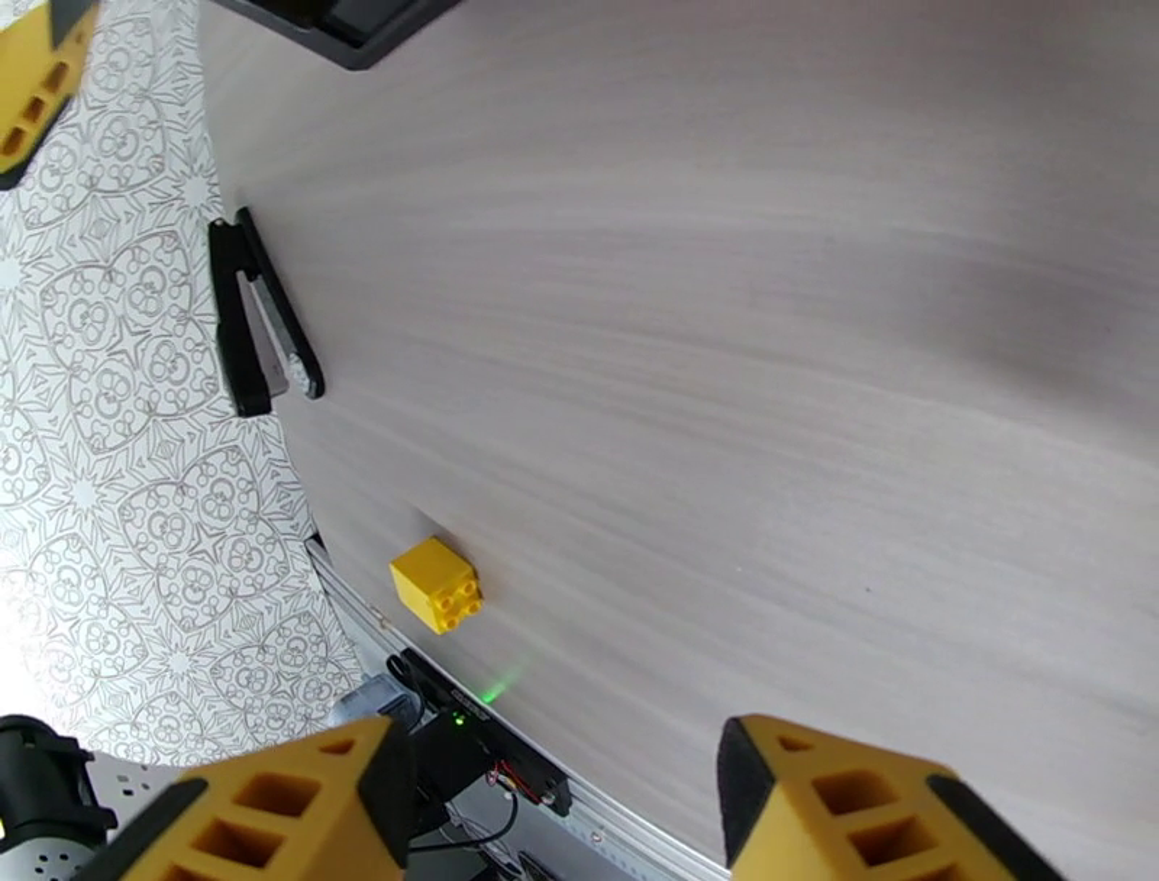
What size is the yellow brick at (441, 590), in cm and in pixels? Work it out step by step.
Actual size ≈ 4.8 cm
Opposite edges: (413, 547), (460, 619)
Apparent size = √((460 − 413)² + (619 − 547)²) = 86 px
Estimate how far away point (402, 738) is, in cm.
8.7
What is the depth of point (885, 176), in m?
0.103
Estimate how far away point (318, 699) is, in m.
0.702
